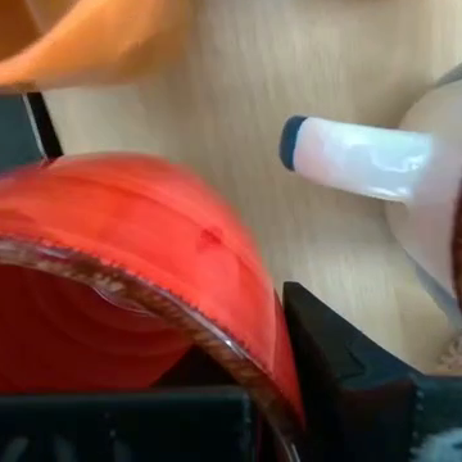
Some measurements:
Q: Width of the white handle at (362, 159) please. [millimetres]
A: 15mm.
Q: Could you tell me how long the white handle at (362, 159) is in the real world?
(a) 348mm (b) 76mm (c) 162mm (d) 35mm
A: d
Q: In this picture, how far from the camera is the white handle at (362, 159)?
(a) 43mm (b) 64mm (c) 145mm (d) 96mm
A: d
